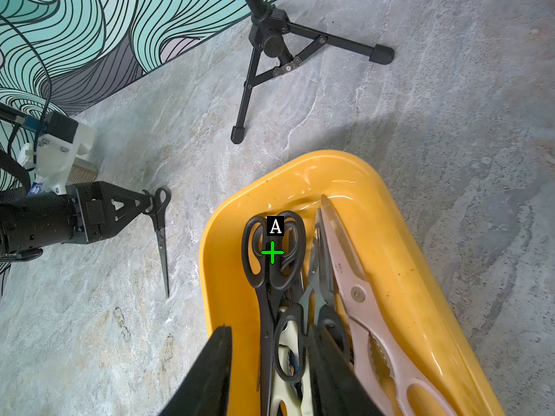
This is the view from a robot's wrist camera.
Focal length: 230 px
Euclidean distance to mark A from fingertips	118 mm.
